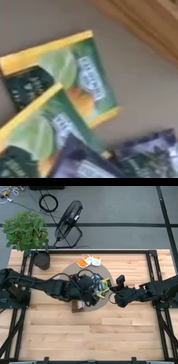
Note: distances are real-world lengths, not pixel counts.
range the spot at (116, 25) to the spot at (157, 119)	8.5 centimeters
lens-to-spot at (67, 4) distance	30.5 centimeters
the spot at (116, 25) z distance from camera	33.2 centimeters
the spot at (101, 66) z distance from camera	30.5 centimeters
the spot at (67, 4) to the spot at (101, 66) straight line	5.0 centimeters
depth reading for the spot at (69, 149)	26.9 centimeters
